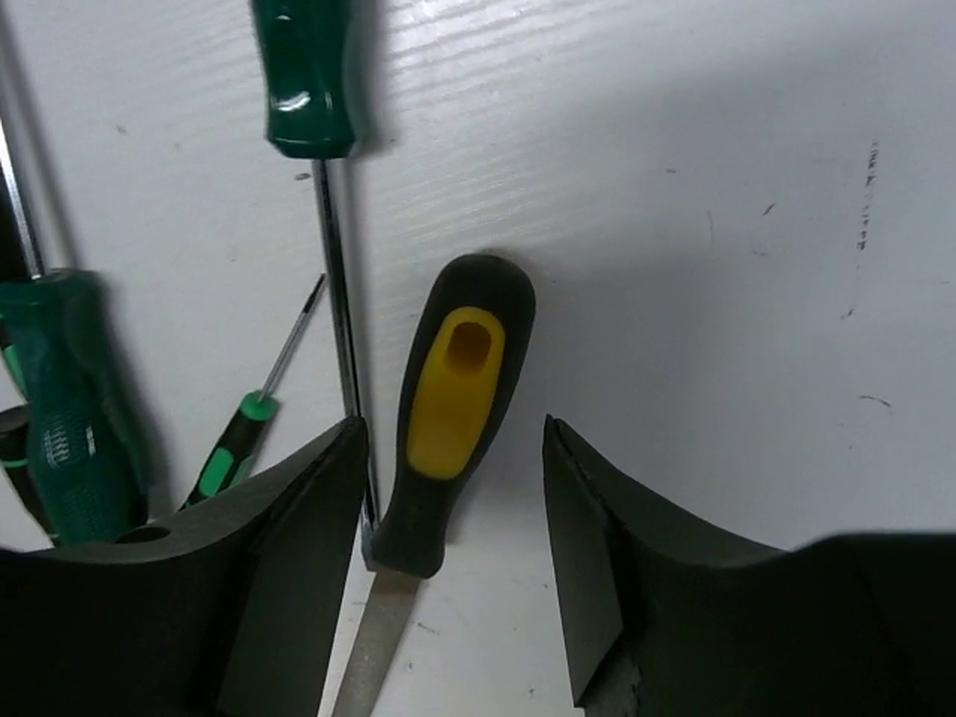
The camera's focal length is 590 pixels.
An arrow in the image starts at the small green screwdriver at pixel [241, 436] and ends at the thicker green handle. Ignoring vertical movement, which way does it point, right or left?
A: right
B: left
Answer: B
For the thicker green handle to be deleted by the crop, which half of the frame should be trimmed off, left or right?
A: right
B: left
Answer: B
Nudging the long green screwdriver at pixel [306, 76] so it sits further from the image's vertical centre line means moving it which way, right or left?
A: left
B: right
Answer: A
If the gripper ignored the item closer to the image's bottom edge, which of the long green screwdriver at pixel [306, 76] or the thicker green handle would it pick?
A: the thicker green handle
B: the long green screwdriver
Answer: B
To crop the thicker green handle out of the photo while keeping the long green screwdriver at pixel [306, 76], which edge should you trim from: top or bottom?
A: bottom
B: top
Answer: A
